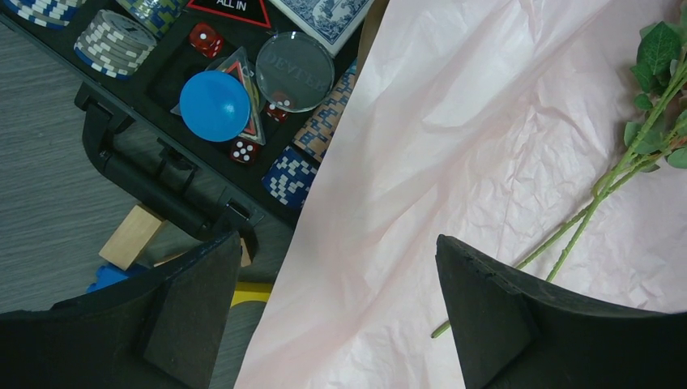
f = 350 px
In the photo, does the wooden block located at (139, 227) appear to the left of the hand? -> Yes
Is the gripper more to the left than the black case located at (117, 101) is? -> No
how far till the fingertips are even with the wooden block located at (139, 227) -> About 7.9 cm, forward only.
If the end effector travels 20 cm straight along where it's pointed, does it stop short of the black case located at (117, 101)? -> No
